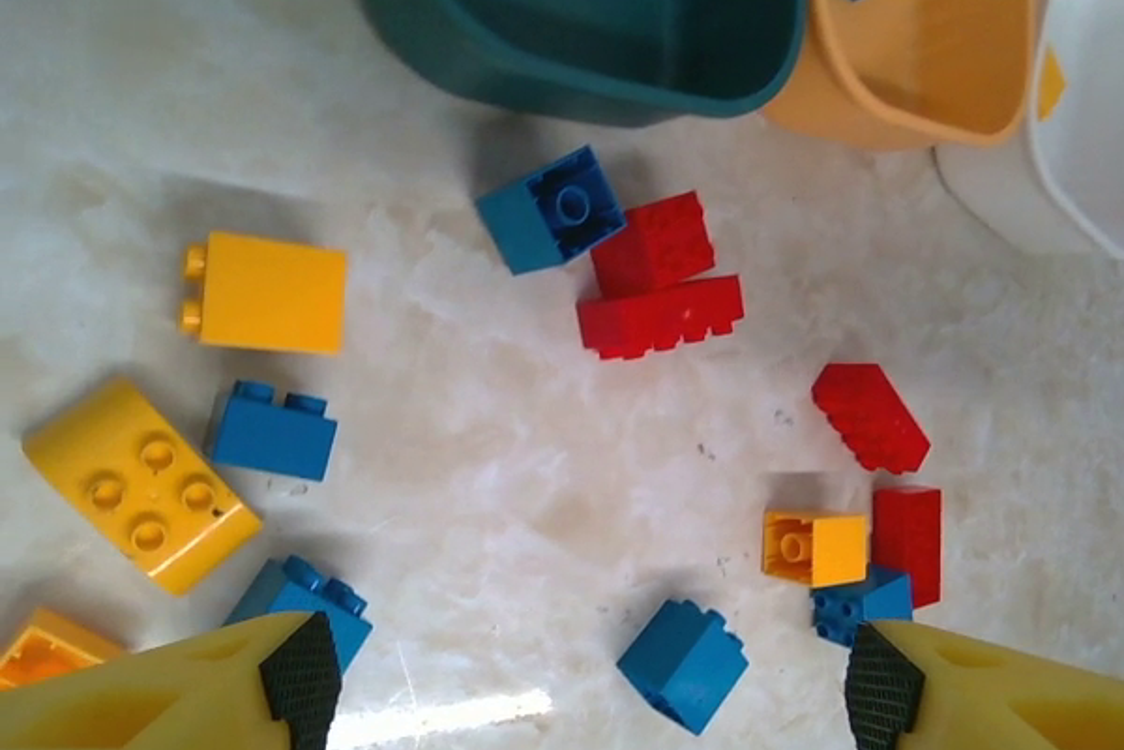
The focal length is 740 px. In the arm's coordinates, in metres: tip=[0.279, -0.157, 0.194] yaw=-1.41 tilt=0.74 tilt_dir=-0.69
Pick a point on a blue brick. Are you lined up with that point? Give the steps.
Blue brick: at (289, 584)
Where the gripper would land if lowered vertically: (280, 489)
Gap right in the picture ≈ -0.003 m
Gap up in the picture ≈ -0.025 m
Picture right, in the arm's axes = (cos(yaw), sin(yaw)) = (cos(-1.41), sin(-1.41)) = (0.160, -0.987)
Picture up, in the arm's axes = (-sin(yaw), cos(yaw)) = (0.987, 0.160)
Move = gap right × picture right + gap up × picture up = -0.003 × (0.160, -0.987) + (-0.025) × (0.987, 0.160) = (-0.025, -0.001) m
Target = tip + move = (0.279, -0.157) + (-0.025, -0.001) = (0.254, -0.158) m
Length of the move = √((-0.025)² + (-0.001)²) = 0.025 m
Lined up (within 0.02 m)? 0.025 ≥ 0.02, so no
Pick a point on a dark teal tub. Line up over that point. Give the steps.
Dark teal tub: at (622, 25)
Where the gripper would land if lowered vertically: (280, 489)
Gap right in the picture ≈ 0.132 m
Gap up in the picture ≈ 0.186 m
Picture right, in the arm's axes = (cos(yaw), sin(yaw)) = (cos(-1.41), sin(-1.41)) = (0.160, -0.987)
Picture up, in the arm's axes = (-sin(yaw), cos(yaw)) = (0.987, 0.160)
Move = gap right × picture right + gap up × picture up = 0.132 × (0.160, -0.987) + 0.186 × (0.987, 0.160) = (0.205, -0.101) m
Target = tip + move = (0.279, -0.157) + (0.205, -0.101) = (0.484, -0.258) m
Length of the move = √(0.205² + (-0.101)²) = 0.229 m
Lined up to begin with (within 0.02 m)? 0.229 ≥ 0.02, so no
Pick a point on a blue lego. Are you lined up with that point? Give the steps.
Blue lego: at (684, 662)
Where the gripper would land if lowered vertically: (280, 489)
Gap right in the picture ≈ 0.148 m
Gap up in the picture ≈ -0.078 m
Picture right, in the arm's axes = (cos(yaw), sin(yaw)) = (cos(-1.41), sin(-1.41)) = (0.160, -0.987)
Picture up, in the arm's axes = (-sin(yaw), cos(yaw)) = (0.987, 0.160)
Move = gap right × picture right + gap up × picture up = 0.148 × (0.160, -0.987) + (-0.078) × (0.987, 0.160) = (-0.053, -0.159) m
Target = tip + move = (0.279, -0.157) + (-0.053, -0.159) = (0.226, -0.316) m
Length of the move = √((-0.053)² + (-0.159)²) = 0.168 m
Lined up (within 0.02 m)? 0.168 ≥ 0.02, so no
